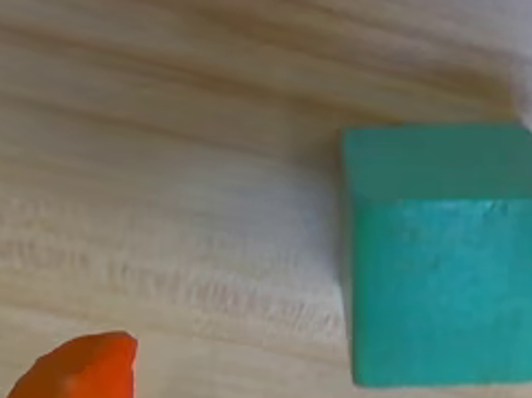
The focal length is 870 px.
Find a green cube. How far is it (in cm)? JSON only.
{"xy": [458, 259], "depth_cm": 15.6}
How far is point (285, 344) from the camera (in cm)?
21.1
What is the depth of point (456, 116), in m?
0.184
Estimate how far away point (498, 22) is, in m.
0.175
